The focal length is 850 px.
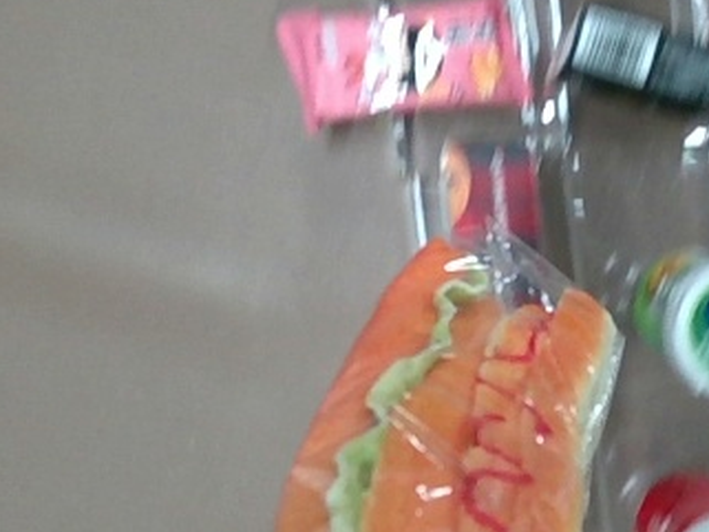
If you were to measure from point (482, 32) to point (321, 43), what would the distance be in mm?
80

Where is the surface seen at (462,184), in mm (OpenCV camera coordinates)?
(49, -37, 384)

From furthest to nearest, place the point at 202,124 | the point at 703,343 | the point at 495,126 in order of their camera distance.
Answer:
the point at 202,124, the point at 495,126, the point at 703,343

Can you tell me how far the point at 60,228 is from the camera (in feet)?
1.724

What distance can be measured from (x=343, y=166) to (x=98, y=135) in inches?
5.56

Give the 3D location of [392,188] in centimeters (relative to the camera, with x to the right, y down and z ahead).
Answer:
(2.3, -4.5, 49.9)

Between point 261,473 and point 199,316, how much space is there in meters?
0.101

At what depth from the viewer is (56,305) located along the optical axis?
1.737ft

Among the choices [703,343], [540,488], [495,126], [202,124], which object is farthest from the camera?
[202,124]

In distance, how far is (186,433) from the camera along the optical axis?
0.526 meters

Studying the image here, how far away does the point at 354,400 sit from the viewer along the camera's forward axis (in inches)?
5.04

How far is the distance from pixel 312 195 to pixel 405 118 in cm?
7.0

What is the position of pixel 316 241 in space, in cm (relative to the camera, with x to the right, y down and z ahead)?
(-2.0, -1.4, 50.7)

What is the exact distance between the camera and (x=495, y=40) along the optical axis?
16.79 inches

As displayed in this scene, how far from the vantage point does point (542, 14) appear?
47.6cm

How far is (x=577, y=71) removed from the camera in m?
0.348

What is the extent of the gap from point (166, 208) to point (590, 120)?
249mm

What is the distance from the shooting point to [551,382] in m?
0.126

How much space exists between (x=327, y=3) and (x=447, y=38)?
0.101 metres

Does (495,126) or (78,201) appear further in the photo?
(78,201)

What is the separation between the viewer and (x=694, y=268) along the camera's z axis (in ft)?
1.125

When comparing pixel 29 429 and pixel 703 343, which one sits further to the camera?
pixel 29 429
